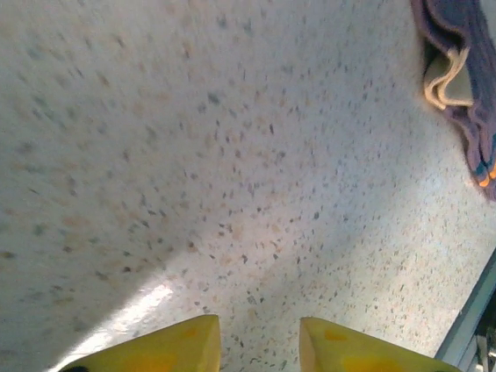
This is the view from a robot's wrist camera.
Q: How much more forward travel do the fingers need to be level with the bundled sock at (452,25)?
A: 16.9 cm.
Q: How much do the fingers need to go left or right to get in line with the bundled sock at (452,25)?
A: Right: 11.6 cm.
